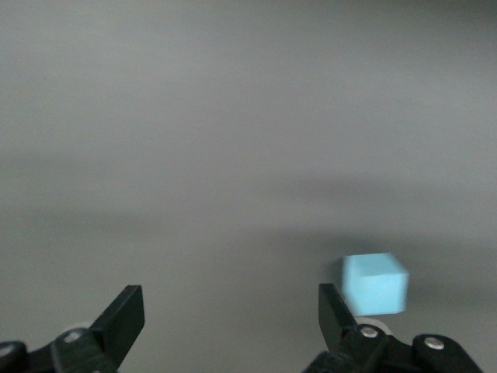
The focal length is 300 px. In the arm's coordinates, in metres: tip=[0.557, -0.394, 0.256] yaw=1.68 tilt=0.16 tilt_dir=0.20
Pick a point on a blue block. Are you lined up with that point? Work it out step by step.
Blue block: pixel (375, 279)
Where the gripper would land: (240, 189)
Error right in the picture ≈ 0.171 m
Error up in the picture ≈ -0.108 m
Picture right, in the arm's axes = (cos(yaw), sin(yaw)) = (cos(1.68), sin(1.68)) = (-0.109, 0.994)
Picture up, in the arm's axes = (-sin(yaw), cos(yaw)) = (-0.994, -0.109)
Move = error right × picture right + error up × picture up = 0.171 × (-0.109, 0.994) + (-0.108) × (-0.994, -0.109) = (0.089, 0.182) m
Target = tip + move = (0.557, -0.394) + (0.089, 0.182) = (0.646, -0.212) m
Distance to move = √(0.089² + 0.182²) = 0.203 m
Lined up (within 0.02 m)? 0.203 ≥ 0.02, so no
